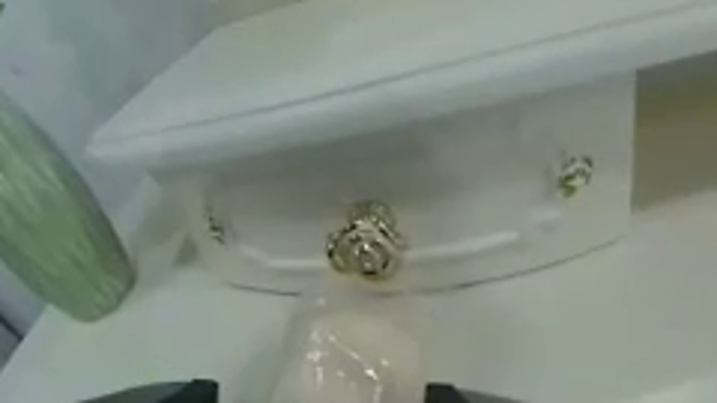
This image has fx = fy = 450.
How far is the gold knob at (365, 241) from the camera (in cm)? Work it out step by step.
Physical size ≈ 2.4 cm
Opposite edges: (365, 201), (365, 279)
Apparent size = 279 − 201 = 78 px
Distance from the camera = focal length × physical size / apparent size = 450 × 2.4 / 78 = 13.8 cm
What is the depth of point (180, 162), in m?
0.131
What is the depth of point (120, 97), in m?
0.337
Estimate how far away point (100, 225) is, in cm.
20.7
